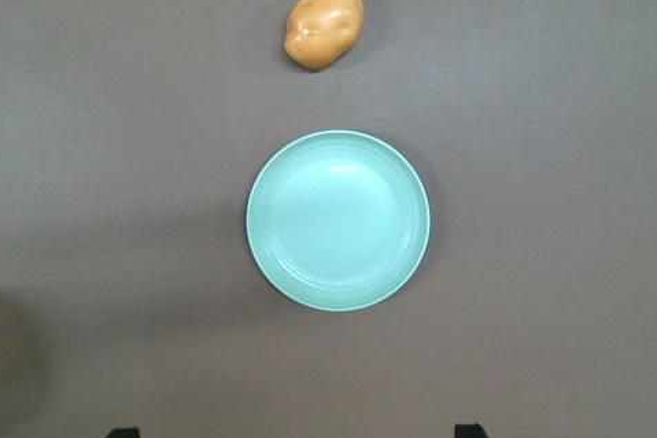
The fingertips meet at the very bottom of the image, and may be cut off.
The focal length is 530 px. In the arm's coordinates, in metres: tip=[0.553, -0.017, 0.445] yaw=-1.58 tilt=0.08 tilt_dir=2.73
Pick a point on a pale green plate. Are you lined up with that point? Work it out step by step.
Pale green plate: at (336, 220)
Where the gripper would land: (341, 208)
Offset right in the image ≈ -0.006 m
Offset up in the image ≈ -0.013 m
Image right, in the arm's axes = (cos(yaw), sin(yaw)) = (cos(-1.58), sin(-1.58)) = (-0.009, -1.000)
Image up, in the arm's axes = (-sin(yaw), cos(yaw)) = (1.000, -0.009)
Move = offset right × image right + offset up × image up = -0.006 × (-0.009, -1.000) + (-0.013) × (1.000, -0.009) = (-0.013, 0.006) m
Goal = tip + move = (0.553, -0.017) + (-0.013, 0.006) = (0.540, -0.011) m
Distance to move = √((-0.013)² + 0.006²) = 0.014 m
Lined up (within 0.02 m)? 0.014 < 0.02, so yes
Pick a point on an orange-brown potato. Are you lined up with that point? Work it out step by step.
Orange-brown potato: at (327, 22)
Where the gripper would land: (341, 208)
Offset right in the image ≈ -0.009 m
Offset up in the image ≈ 0.186 m
Image right, in the arm's axes = (cos(yaw), sin(yaw)) = (cos(-1.58), sin(-1.58)) = (-0.009, -1.000)
Image up, in the arm's axes = (-sin(yaw), cos(yaw)) = (1.000, -0.009)
Move = offset right × image right + offset up × image up = -0.009 × (-0.009, -1.000) + 0.186 × (1.000, -0.009) = (0.186, 0.007) m
Goal = tip + move = (0.553, -0.017) + (0.186, 0.007) = (0.739, -0.010) m
Distance to move = √(0.186² + 0.007²) = 0.186 m
Lined up (within 0.02 m)? 0.186 ≥ 0.02, so no
